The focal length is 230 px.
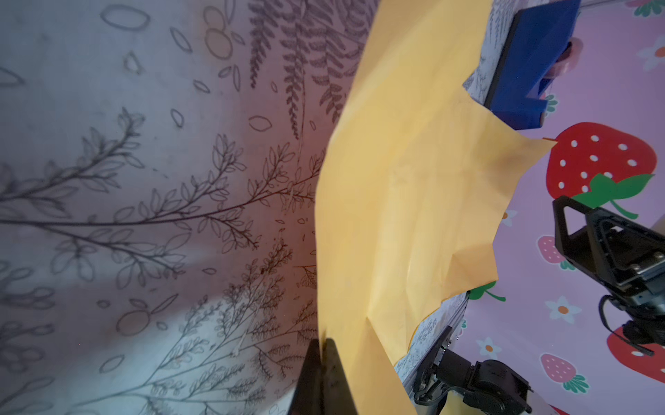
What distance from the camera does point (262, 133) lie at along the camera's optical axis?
0.10 meters

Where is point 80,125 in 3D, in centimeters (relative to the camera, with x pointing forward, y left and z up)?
(6.1, 6.3, 2.3)

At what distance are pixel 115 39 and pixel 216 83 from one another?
0.03 meters

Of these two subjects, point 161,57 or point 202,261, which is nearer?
point 161,57

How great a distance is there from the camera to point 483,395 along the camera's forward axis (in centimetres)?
42.3

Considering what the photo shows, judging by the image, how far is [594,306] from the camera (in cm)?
55.6

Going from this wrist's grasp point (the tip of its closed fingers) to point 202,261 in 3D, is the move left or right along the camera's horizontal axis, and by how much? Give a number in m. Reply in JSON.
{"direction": "left", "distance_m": 0.047}

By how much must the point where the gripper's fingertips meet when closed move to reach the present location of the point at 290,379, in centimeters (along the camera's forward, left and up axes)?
(6.1, 2.0, -5.0)

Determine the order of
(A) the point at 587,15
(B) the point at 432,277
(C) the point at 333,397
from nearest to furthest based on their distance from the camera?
1. (C) the point at 333,397
2. (B) the point at 432,277
3. (A) the point at 587,15

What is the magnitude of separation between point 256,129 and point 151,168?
0.04 metres

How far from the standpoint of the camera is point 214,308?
10.2 centimetres

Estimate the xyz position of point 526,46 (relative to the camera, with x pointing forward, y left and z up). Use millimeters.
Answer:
(318, -280, 219)

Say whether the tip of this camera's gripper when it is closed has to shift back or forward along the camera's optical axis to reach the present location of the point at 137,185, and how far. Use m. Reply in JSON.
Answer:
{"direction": "back", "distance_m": 0.022}

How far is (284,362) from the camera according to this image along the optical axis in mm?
146

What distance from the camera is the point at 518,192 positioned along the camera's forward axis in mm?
641

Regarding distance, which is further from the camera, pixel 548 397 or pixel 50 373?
pixel 548 397

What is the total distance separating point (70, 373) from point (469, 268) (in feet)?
1.49

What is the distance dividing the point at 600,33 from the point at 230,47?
873 mm

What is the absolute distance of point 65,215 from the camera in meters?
0.06

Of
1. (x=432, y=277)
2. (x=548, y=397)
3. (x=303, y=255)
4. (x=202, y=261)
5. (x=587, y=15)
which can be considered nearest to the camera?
(x=202, y=261)

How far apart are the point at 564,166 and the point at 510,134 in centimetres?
41.0

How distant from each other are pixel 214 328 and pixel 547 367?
89.7cm

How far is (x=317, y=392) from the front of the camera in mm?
67

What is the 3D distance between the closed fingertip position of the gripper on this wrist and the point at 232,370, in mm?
54

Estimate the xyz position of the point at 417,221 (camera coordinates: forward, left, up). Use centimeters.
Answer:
(23.2, -9.5, -0.4)

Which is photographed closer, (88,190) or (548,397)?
(88,190)

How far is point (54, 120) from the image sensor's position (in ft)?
0.19
